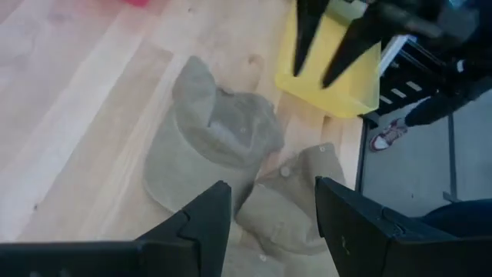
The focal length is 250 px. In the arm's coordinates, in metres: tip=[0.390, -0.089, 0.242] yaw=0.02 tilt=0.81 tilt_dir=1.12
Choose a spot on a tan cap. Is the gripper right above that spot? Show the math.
Tan cap: at (277, 211)
Going straight down, the gripper lands at: (174, 216)
Error right in the picture ≈ 0.120 m
Error up in the picture ≈ 0.006 m
Picture right, in the arm's axes = (cos(yaw), sin(yaw)) = (cos(0.02), sin(0.02)) = (1.000, 0.020)
Picture up, in the arm's axes = (-sin(yaw), cos(yaw)) = (-0.020, 1.000)
Move = error right × picture right + error up × picture up = 0.120 × (1.000, 0.020) + 0.006 × (-0.020, 1.000) = (0.120, 0.008) m
Goal = tip + move = (0.390, -0.089) + (0.120, 0.008) = (0.510, -0.081) m
Length of the move = √(0.120² + 0.008²) = 0.120 m
Lined up (within 0.02 m)? 0.120 ≥ 0.02, so no
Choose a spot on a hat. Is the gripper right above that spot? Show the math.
Hat: at (219, 134)
Going straight down, the gripper lands at: (174, 216)
Error right in the picture ≈ 0.033 m
Error up in the picture ≈ 0.092 m
Picture right, in the arm's axes = (cos(yaw), sin(yaw)) = (cos(0.02), sin(0.02)) = (1.000, 0.020)
Picture up, in the arm's axes = (-sin(yaw), cos(yaw)) = (-0.020, 1.000)
Move = error right × picture right + error up × picture up = 0.033 × (1.000, 0.020) + 0.092 × (-0.020, 1.000) = (0.031, 0.093) m
Goal = tip + move = (0.390, -0.089) + (0.031, 0.093) = (0.421, 0.004) m
Length of the move = √(0.031² + 0.093²) = 0.098 m
Lined up (within 0.02 m)? 0.098 ≥ 0.02, so no
